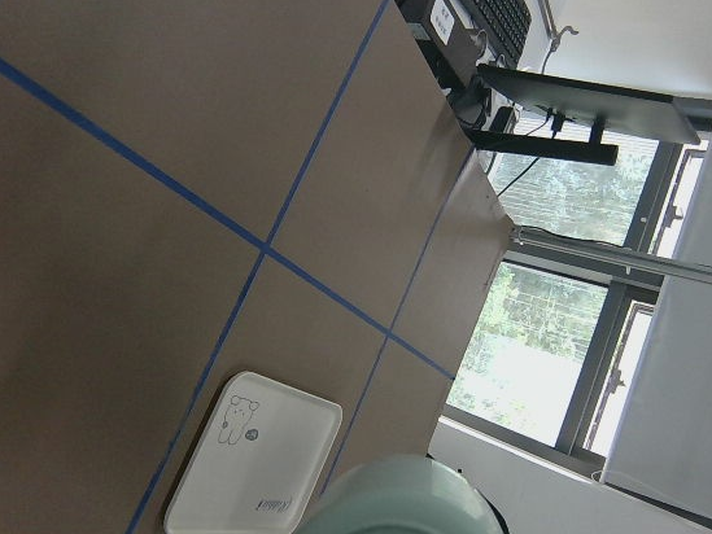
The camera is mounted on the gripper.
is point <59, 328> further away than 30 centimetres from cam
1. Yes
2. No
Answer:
1
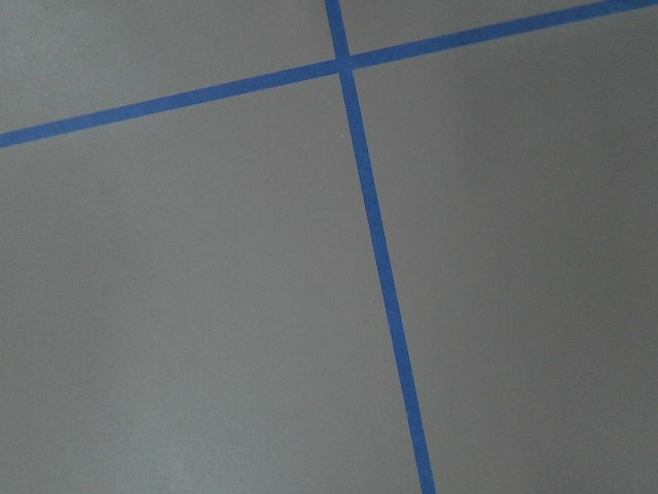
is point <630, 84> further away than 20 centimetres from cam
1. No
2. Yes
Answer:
2
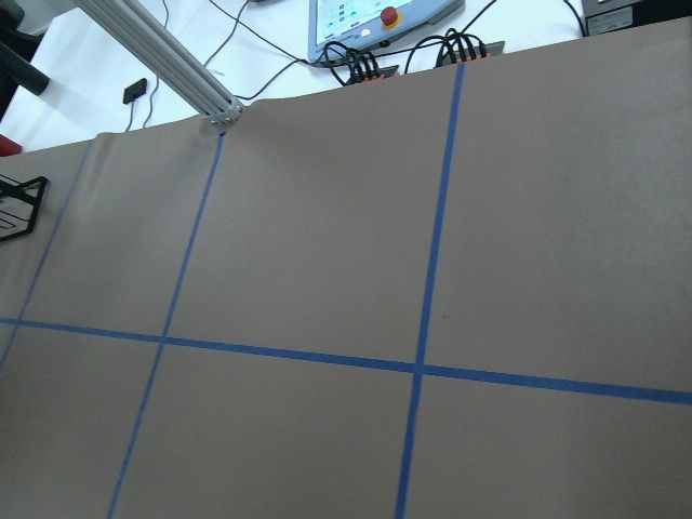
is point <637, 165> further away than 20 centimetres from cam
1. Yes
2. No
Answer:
1
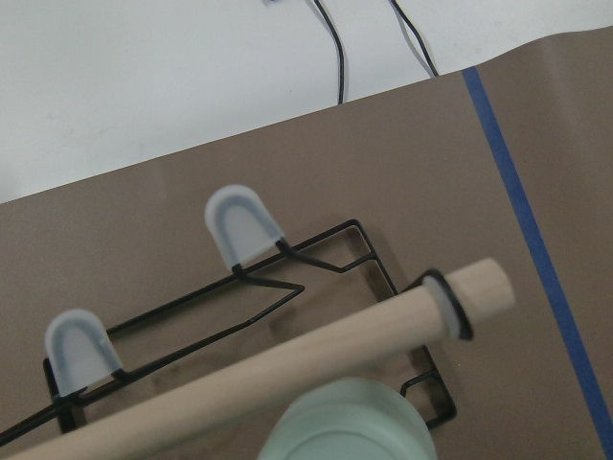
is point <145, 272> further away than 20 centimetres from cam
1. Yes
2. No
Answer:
1
